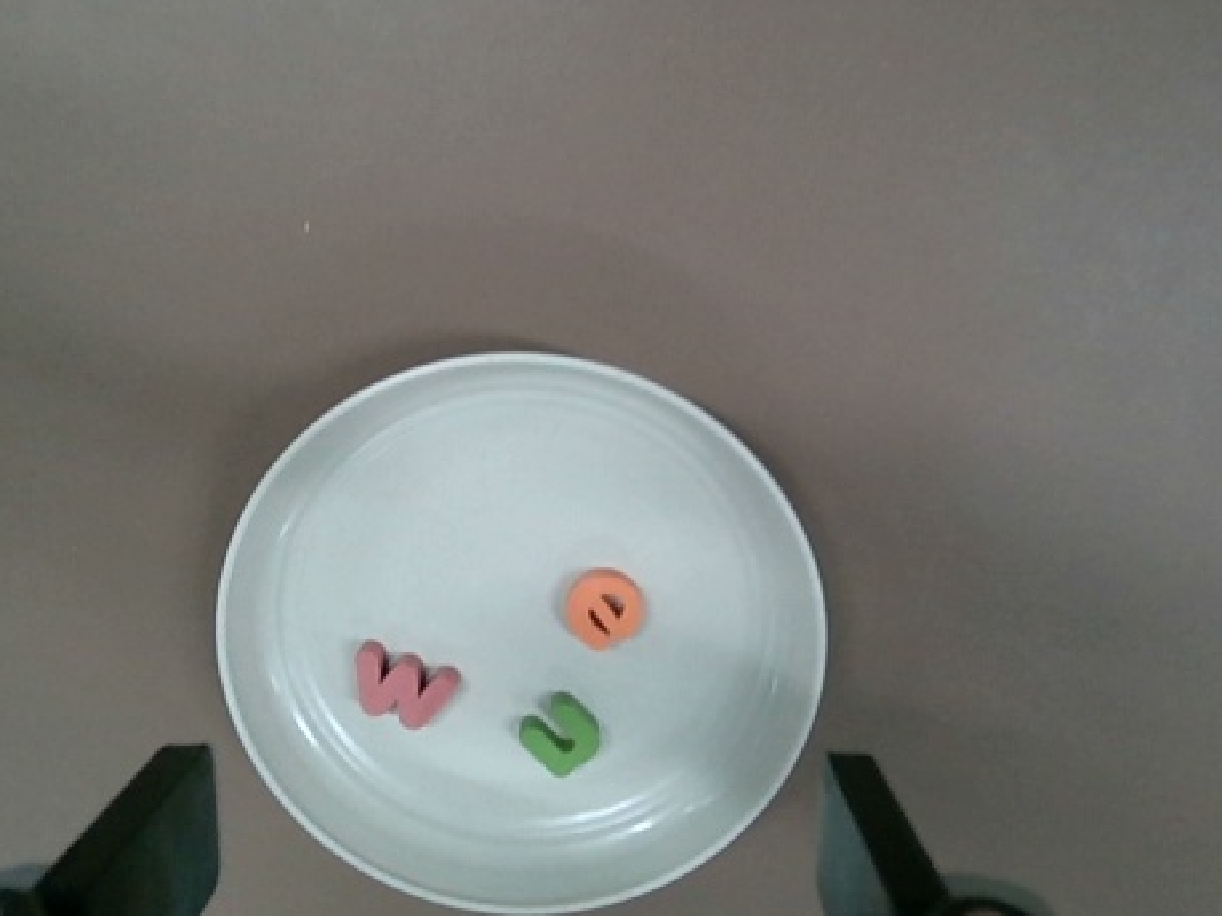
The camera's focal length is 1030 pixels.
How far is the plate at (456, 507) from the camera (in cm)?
33.6
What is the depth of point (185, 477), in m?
0.352
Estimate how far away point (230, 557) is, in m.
0.328
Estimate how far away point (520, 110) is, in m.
0.324
